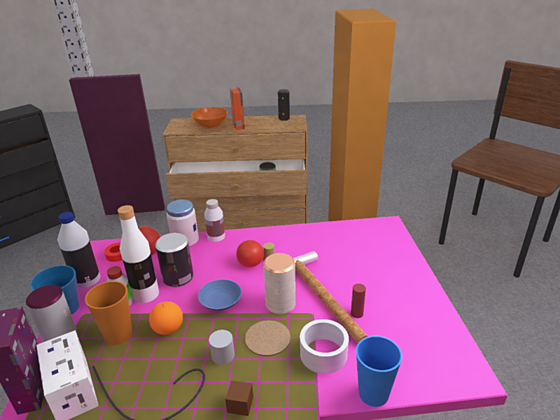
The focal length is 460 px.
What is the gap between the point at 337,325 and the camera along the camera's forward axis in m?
0.894

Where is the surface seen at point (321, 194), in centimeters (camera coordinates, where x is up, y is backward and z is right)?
(9.3, -282.3, 25.7)

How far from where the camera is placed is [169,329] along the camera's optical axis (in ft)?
3.019

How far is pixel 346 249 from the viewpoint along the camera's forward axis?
1.181m

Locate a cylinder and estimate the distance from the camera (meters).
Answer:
(358, 300), 0.947 meters

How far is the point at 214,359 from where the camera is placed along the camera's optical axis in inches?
34.58

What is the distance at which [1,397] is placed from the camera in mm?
1646

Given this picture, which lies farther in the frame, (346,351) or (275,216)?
(275,216)

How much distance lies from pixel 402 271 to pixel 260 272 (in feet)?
1.125

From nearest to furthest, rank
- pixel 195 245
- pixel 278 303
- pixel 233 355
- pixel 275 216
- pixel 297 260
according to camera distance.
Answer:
pixel 233 355 → pixel 278 303 → pixel 297 260 → pixel 195 245 → pixel 275 216

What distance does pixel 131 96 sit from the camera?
7.679 ft

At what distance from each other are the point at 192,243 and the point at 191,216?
0.081m

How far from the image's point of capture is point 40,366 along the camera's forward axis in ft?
2.589

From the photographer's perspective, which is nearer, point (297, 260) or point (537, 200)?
point (297, 260)

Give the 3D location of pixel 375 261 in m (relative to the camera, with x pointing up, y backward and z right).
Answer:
(-0.128, -1.136, 0.238)

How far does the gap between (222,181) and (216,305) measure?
3.436ft

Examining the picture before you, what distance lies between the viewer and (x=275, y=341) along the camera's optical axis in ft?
3.014

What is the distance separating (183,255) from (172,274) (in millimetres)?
54

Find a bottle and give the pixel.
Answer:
[78, 250]
